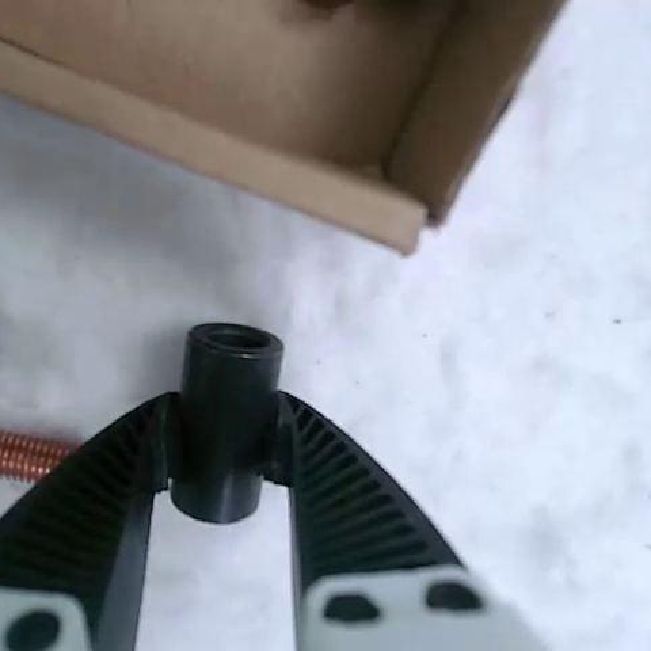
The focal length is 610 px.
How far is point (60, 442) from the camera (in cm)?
12.8
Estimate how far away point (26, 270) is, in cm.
12.3
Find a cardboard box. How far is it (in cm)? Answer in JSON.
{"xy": [201, 143], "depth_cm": 7.1}
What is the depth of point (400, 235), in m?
0.07
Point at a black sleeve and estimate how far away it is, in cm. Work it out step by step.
Pixel: (232, 360)
Edge pixels: (207, 522), (240, 326)
Size in the image = sqrt((240 - 207)^2 + (522 - 326)^2) = 199 px
Physical size: about 3.8 cm
Depth = focal length * physical size / size in the image = 610 * 3.8 / 199 = 11.6 cm
